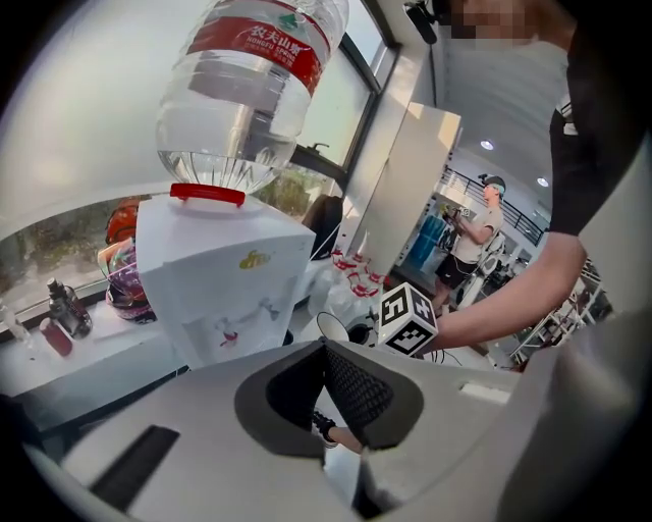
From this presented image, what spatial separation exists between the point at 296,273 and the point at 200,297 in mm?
207

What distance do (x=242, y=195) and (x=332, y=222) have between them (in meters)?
0.88

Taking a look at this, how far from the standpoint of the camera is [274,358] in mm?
73

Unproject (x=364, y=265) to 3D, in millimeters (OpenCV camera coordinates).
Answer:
(288, 23, 1113)

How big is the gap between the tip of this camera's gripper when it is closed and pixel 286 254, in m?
0.19

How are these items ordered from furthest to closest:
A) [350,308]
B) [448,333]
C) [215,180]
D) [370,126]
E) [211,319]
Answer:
1. [370,126]
2. [350,308]
3. [211,319]
4. [448,333]
5. [215,180]

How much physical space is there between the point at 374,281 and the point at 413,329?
2.980 ft

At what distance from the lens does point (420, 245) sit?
2723mm

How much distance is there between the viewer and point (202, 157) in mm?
137

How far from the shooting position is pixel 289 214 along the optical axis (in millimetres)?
1201

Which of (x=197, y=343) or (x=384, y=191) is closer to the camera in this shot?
(x=197, y=343)

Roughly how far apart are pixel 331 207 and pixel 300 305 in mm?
786

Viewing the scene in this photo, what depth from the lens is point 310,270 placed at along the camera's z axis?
1052 millimetres

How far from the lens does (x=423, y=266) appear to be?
263.5 centimetres

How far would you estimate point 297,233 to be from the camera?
0.28m

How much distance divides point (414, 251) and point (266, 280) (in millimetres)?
3172

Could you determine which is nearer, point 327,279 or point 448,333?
point 448,333

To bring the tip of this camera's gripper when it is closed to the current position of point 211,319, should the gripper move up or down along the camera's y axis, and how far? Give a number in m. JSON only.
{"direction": "down", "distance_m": 0.049}

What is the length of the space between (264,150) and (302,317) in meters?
1.16

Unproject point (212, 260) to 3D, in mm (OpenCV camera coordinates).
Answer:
(-132, -2, 157)

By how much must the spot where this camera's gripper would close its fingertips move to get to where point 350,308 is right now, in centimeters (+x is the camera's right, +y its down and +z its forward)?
(14.0, 21.0, 74.4)

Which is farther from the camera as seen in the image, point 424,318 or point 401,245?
point 401,245

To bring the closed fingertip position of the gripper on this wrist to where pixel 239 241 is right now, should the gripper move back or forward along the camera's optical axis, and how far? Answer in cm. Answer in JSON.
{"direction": "forward", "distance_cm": 7.3}

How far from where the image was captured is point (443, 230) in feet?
8.01

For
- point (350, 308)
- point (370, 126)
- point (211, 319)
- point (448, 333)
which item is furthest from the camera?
point (370, 126)

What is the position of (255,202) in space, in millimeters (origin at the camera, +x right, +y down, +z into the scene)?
(-140, -121, 281)

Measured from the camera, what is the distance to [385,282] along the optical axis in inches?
44.19
